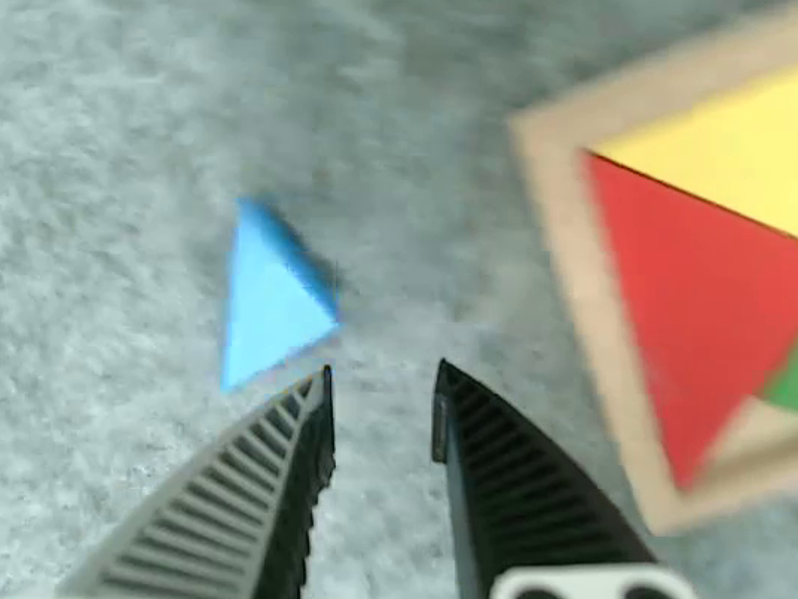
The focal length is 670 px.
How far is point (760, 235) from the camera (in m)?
0.143
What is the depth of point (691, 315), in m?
0.152
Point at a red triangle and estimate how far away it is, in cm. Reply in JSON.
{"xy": [690, 299], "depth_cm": 15.0}
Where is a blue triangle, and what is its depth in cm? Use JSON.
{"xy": [269, 295], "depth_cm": 14.4}
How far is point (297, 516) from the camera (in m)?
0.100
